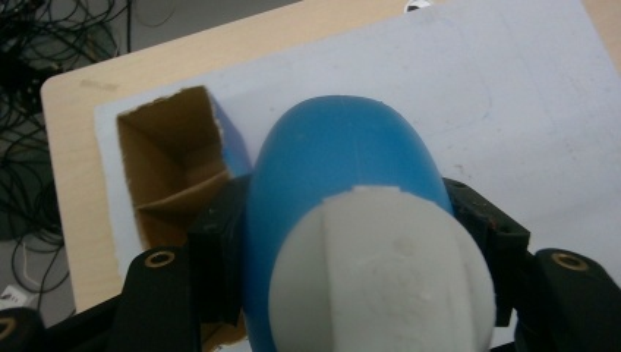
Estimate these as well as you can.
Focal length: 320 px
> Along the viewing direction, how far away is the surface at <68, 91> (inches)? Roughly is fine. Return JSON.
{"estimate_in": 21}
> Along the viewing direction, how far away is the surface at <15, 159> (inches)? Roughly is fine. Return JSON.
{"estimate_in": 45}
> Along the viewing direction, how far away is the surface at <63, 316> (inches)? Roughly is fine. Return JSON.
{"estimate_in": 44}
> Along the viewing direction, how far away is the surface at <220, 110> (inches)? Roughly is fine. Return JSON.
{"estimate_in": 14}
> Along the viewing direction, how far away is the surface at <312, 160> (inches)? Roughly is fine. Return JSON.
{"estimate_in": 3}
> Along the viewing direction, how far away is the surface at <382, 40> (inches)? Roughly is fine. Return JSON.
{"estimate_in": 20}
